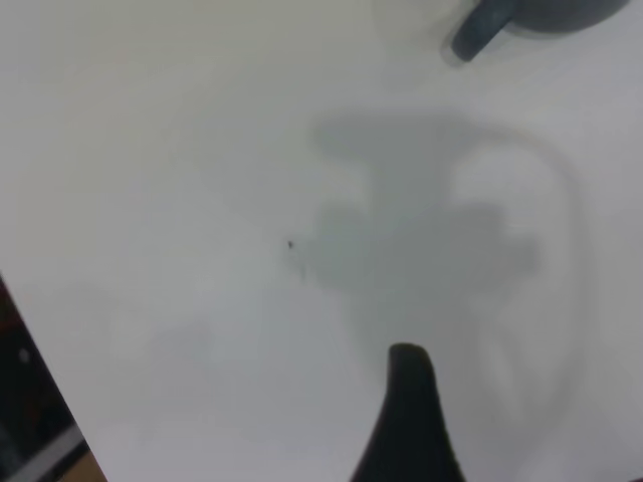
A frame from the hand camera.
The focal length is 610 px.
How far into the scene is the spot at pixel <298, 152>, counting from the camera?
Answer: 412 millimetres
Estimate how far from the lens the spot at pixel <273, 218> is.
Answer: 422 millimetres
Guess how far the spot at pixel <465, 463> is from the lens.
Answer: 427 millimetres
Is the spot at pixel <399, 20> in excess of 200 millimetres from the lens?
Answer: Yes
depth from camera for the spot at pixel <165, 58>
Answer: 419 millimetres
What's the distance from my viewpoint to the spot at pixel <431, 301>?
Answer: 412 millimetres
